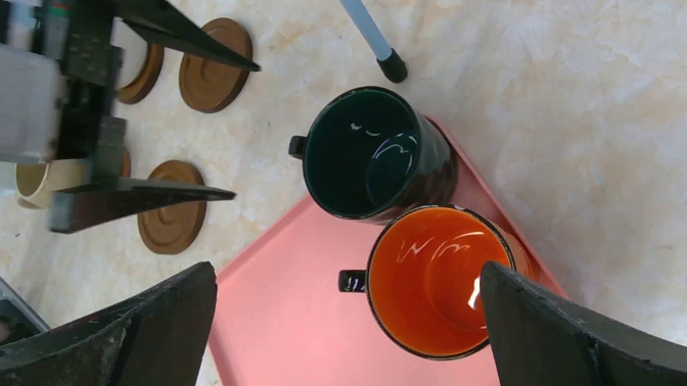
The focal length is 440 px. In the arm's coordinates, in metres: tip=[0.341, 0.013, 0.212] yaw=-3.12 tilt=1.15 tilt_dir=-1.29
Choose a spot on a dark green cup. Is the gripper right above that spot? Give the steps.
Dark green cup: at (375, 152)
Going straight down, the gripper lands at: (488, 289)
Offset right in the image ≈ -0.080 m
Offset up in the image ≈ 0.111 m
Image right, in the arm's axes = (cos(yaw), sin(yaw)) = (cos(-3.12), sin(-3.12)) = (-1.000, -0.022)
Image up, in the arm's axes = (-sin(yaw), cos(yaw)) = (0.022, -1.000)
Move = offset right × image right + offset up × image up = -0.080 × (-1.000, -0.022) + 0.111 × (0.022, -1.000) = (0.082, -0.109) m
Goal = tip + move = (0.341, 0.013) + (0.082, -0.109) = (0.423, -0.096) m
Distance to move = √(0.082² + (-0.109)²) = 0.136 m
Lined up (within 0.02 m)? 0.136 ≥ 0.02, so no
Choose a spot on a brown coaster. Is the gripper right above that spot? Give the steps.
Brown coaster: at (213, 81)
Going straight down, the gripper lands at: (488, 289)
Offset right in the image ≈ -0.291 m
Offset up in the image ≈ 0.235 m
Image right, in the arm's axes = (cos(yaw), sin(yaw)) = (cos(-3.12), sin(-3.12)) = (-1.000, -0.022)
Image up, in the arm's axes = (-sin(yaw), cos(yaw)) = (0.022, -1.000)
Move = offset right × image right + offset up × image up = -0.291 × (-1.000, -0.022) + 0.235 × (0.022, -1.000) = (0.296, -0.229) m
Goal = tip + move = (0.341, 0.013) + (0.296, -0.229) = (0.637, -0.216) m
Distance to move = √(0.296² + (-0.229)²) = 0.374 m
Lined up (within 0.02 m)? 0.374 ≥ 0.02, so no
